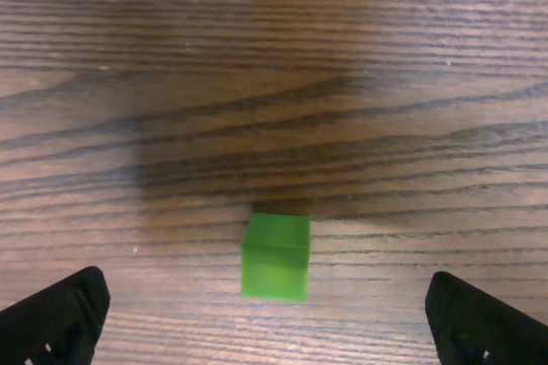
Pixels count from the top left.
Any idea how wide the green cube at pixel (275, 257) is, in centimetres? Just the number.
2.5
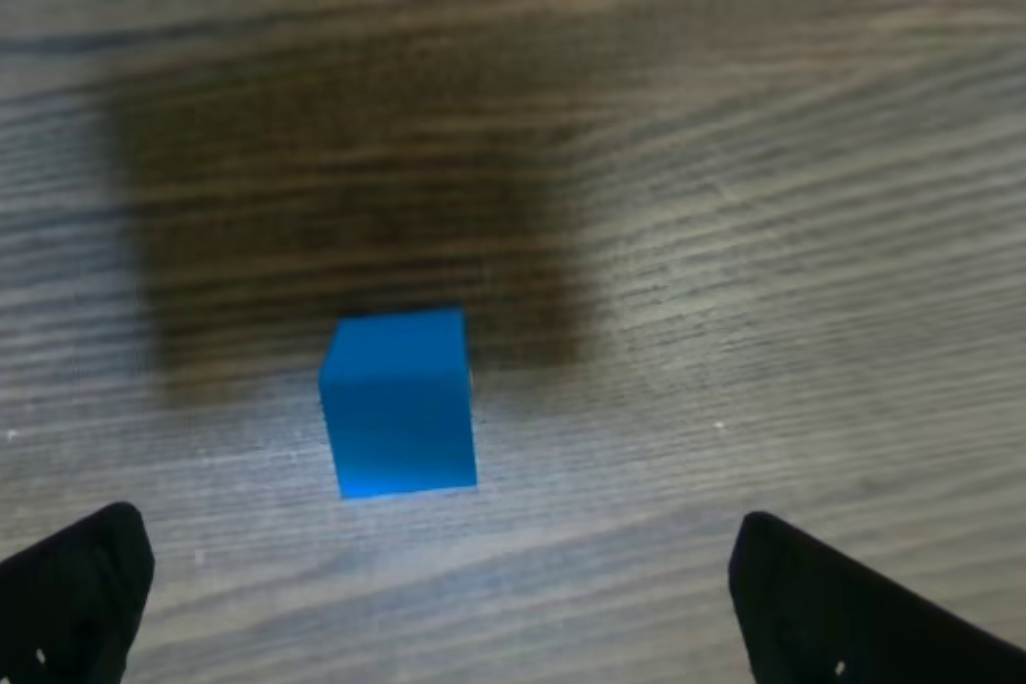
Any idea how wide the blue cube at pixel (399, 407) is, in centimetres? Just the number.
2.5
